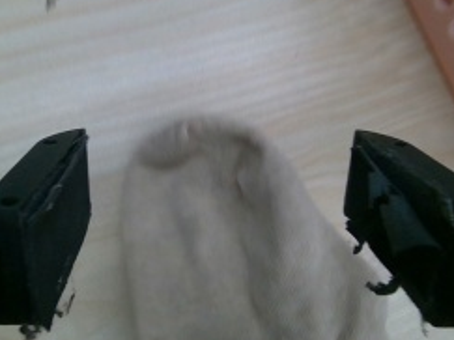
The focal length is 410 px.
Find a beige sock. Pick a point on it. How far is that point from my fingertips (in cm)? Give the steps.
Where the fingertips would meet: at (219, 163), depth ≈ 11.4 cm
Beige sock: at (249, 277), depth ≈ 16.8 cm
Ahead = object depth - fingertip depth = 16.8 - 11.4 = 5.4 cm
Right of the fingertips ≈ 1.7 cm
Down from the fingertips ≈ 5.1 cm
Distance = √(ahead² + right² + down²) = √(5.4² + 1.7² + 5.1²) = 7.6 cm
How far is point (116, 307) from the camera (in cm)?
16.4
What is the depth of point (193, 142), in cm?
18.1
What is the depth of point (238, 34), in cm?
19.5
